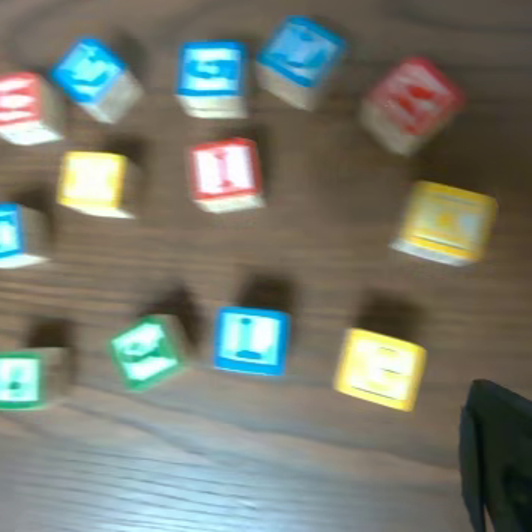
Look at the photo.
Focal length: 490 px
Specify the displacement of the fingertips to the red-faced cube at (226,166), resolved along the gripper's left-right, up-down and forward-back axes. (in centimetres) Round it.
right by 1, up by 1 and forward by 17

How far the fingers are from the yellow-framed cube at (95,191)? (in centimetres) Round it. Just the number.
19

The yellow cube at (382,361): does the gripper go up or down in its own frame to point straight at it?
down

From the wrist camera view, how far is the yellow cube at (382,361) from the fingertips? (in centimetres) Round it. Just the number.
15

